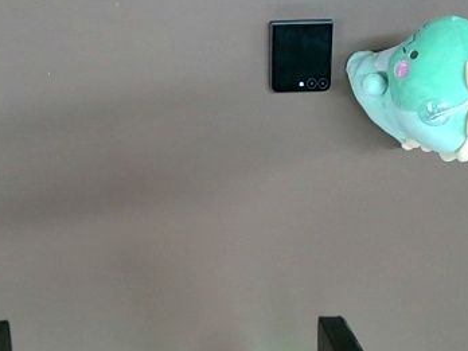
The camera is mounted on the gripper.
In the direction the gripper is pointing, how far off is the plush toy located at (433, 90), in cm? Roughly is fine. approx. 30 centimetres
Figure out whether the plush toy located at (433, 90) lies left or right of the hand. right
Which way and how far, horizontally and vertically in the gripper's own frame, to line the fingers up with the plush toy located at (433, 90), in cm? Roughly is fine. right: 22 centimetres, up: 7 centimetres
